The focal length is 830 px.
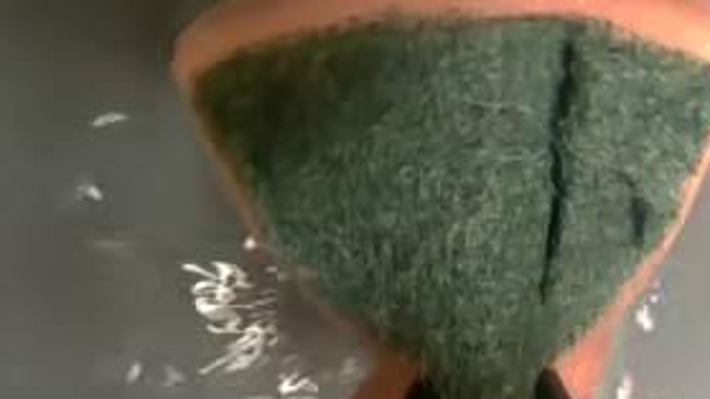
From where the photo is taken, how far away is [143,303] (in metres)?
0.135

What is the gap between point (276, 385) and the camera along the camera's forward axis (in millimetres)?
142

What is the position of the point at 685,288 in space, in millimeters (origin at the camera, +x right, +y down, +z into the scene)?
(57, 16, 138)

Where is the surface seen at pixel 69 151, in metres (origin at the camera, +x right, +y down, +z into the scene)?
(-0.039, -0.007, 0.124)

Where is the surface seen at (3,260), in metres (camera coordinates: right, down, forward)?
(-0.050, 0.008, 0.131)

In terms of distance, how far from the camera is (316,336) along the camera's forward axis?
13.8 cm

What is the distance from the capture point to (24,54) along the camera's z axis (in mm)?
118

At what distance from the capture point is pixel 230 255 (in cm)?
13.2

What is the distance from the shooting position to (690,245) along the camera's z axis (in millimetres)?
135

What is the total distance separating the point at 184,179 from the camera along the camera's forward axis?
12.7 centimetres

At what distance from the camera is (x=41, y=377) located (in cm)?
13.9

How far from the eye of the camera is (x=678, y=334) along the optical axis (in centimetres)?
14.2
